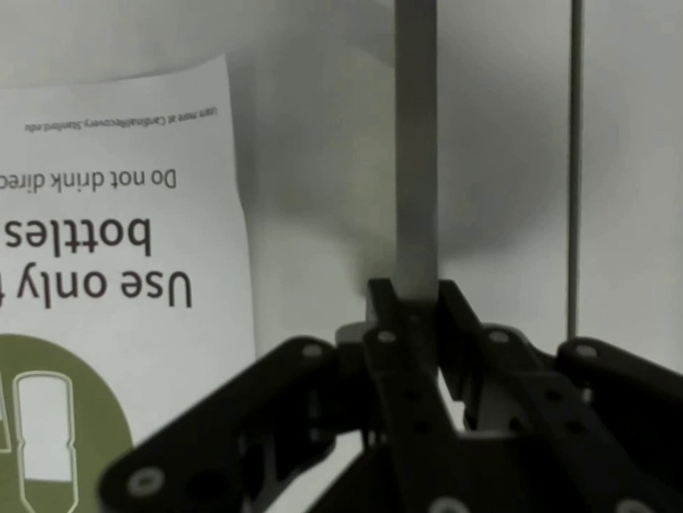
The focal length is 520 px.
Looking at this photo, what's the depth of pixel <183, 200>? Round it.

Its depth is about 8in.

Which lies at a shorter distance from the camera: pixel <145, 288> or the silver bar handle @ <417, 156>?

I'd say the silver bar handle @ <417, 156>.

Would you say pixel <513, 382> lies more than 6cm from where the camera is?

Yes

